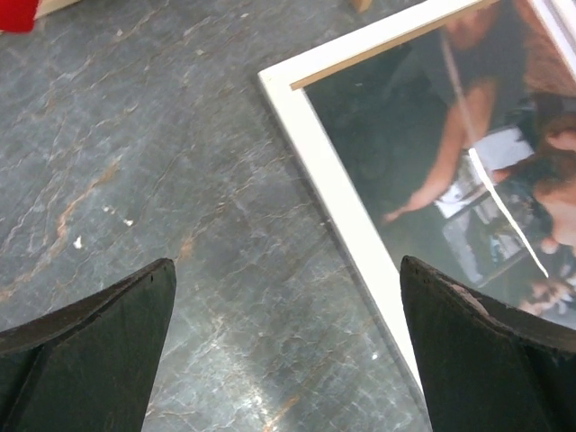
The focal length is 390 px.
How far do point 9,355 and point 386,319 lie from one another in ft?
1.104

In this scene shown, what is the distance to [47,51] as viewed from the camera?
36.9 centimetres

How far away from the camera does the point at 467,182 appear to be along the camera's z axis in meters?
0.386

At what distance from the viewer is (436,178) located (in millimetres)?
384

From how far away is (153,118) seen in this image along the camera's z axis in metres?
0.370

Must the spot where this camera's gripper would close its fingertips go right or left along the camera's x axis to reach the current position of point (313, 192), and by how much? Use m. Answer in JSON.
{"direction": "right", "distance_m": 0.025}

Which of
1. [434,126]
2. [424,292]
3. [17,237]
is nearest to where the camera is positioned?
[424,292]

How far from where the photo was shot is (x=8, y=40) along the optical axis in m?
0.368

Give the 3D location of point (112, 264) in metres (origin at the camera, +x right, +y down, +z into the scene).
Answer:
(-0.158, 0.043, 0.350)

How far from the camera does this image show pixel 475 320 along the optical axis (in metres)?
0.087

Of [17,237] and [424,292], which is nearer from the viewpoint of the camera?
[424,292]

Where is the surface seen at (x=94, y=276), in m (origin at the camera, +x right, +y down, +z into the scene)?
(-0.173, 0.054, 0.347)

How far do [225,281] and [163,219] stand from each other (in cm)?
8.1

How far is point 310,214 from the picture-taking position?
370mm

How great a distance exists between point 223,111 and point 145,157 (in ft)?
0.281

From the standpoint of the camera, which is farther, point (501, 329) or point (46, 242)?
point (46, 242)

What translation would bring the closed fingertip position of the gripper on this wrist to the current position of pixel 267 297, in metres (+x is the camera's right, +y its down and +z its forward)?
(-0.018, 0.056, 0.207)

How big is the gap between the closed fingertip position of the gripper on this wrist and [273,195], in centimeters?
22.4

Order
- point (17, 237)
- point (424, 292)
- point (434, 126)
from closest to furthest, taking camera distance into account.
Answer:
point (424, 292), point (17, 237), point (434, 126)

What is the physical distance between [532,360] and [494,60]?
0.425 metres

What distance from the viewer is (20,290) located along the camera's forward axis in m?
0.341

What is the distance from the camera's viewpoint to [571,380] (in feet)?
0.190

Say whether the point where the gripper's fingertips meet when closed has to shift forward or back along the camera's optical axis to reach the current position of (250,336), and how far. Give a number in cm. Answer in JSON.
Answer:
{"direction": "forward", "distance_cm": 20.2}

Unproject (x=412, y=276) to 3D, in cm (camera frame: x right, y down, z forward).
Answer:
(4.2, 2.1, 13.1)

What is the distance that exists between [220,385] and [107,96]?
0.287 metres

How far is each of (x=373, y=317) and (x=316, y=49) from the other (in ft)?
0.874

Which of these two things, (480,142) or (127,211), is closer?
(127,211)
